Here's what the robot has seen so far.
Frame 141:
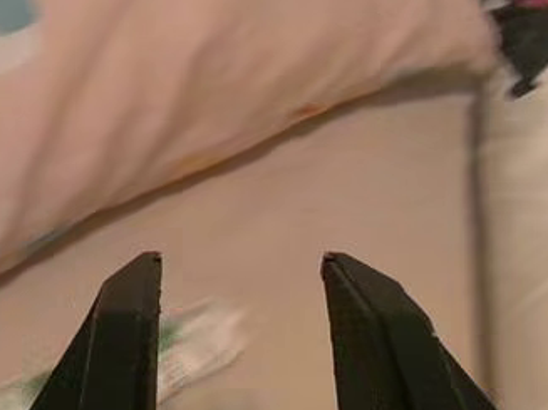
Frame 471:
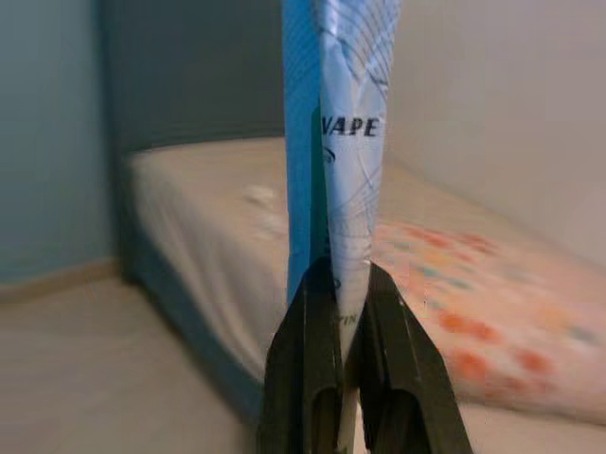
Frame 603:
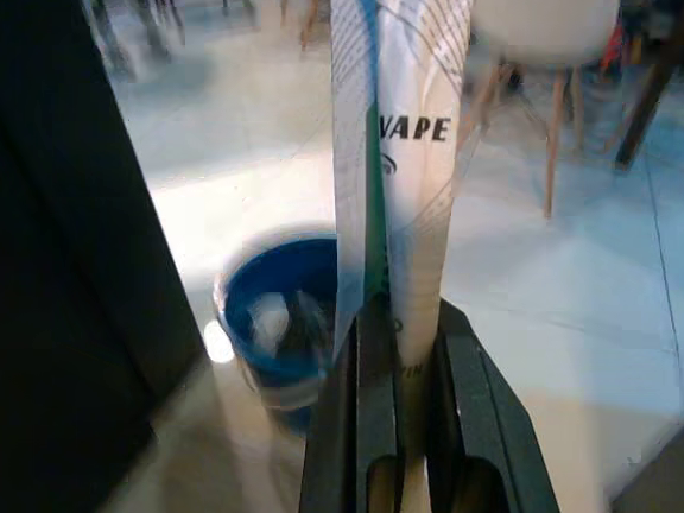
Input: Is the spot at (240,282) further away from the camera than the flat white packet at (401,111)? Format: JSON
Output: {"answer": true}
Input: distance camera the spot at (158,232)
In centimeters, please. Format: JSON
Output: {"answer_cm": 73.7}
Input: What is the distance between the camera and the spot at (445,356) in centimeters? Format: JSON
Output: {"answer_cm": 7.7}
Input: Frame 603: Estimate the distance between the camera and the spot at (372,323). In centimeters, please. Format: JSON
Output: {"answer_cm": 7.8}
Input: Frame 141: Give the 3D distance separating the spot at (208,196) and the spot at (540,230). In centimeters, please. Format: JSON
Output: {"answer_cm": 16.9}
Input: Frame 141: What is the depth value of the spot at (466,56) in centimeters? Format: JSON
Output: {"answer_cm": 42.4}
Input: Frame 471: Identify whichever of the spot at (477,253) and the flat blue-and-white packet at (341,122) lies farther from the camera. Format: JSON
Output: {"answer": "spot at (477,253)"}
